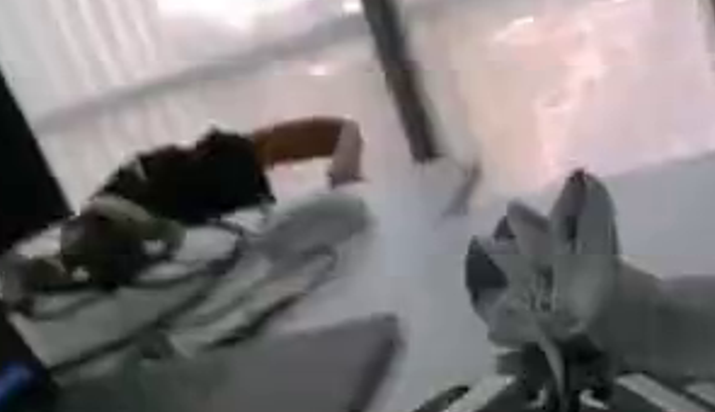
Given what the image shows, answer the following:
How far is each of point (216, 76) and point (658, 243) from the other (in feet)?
5.44

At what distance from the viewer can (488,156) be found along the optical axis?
6.016 feet

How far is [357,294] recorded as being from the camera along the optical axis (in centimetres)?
57.9

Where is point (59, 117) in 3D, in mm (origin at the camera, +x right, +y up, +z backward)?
(-729, 226, -2166)

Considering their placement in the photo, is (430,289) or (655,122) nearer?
(430,289)

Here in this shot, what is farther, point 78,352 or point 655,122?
point 655,122

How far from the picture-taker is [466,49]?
5.806ft

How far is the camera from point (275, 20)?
1915 mm

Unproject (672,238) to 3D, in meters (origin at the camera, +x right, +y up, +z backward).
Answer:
(0.193, -0.021, -0.467)

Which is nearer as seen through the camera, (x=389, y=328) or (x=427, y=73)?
(x=389, y=328)

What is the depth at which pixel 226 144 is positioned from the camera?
1789 mm

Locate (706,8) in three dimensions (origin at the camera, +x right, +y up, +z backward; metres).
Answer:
(0.720, 0.409, -1.542)

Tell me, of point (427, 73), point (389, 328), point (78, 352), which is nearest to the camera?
point (389, 328)

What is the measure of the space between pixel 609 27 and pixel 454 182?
1044mm

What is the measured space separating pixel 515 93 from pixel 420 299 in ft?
4.31

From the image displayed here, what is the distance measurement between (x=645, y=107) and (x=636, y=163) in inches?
5.05

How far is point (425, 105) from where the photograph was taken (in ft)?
6.06

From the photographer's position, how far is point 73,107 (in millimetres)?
2148

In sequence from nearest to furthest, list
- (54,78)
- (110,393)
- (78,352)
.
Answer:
1. (110,393)
2. (78,352)
3. (54,78)

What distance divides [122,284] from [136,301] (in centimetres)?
5.0

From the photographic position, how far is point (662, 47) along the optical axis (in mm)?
1608

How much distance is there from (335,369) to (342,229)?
293mm

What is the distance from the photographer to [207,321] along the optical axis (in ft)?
2.04
